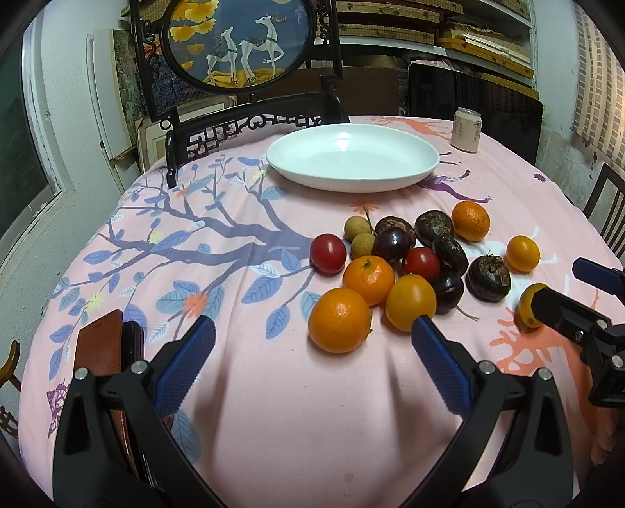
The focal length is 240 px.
[INFO] the spot at x=498, y=362 or the spot at x=440, y=217 farther away: The spot at x=440, y=217
[INFO] 3D distance between the spot at x=340, y=103 and the spot at x=481, y=78: 1171 mm
[INFO] the spot at x=146, y=391 distance to camera: 53 mm
[INFO] further back: the spot at x=481, y=78 or the spot at x=340, y=103: The spot at x=481, y=78
[INFO] the spot at x=498, y=362–the spot at x=146, y=391 distance: 204 mm
[INFO] the spot at x=470, y=99 z distance from camera: 1492 mm
[INFO] the spot at x=146, y=159 distance from lens: 1091 mm
[INFO] 3D distance between the spot at x=146, y=159 and the spot at x=470, y=99: 2554 mm
